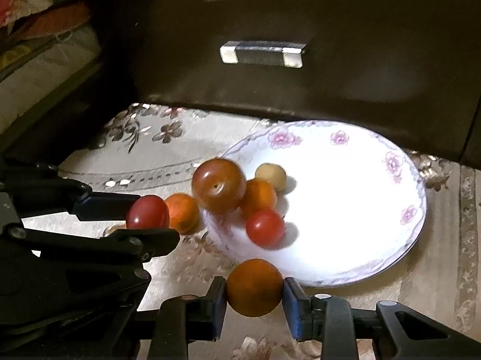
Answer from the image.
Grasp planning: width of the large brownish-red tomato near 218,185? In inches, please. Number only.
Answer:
1.6
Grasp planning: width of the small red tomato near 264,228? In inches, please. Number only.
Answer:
1.1
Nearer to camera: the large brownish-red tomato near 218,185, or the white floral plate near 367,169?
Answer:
large brownish-red tomato
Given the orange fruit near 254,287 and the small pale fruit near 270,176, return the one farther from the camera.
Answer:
small pale fruit
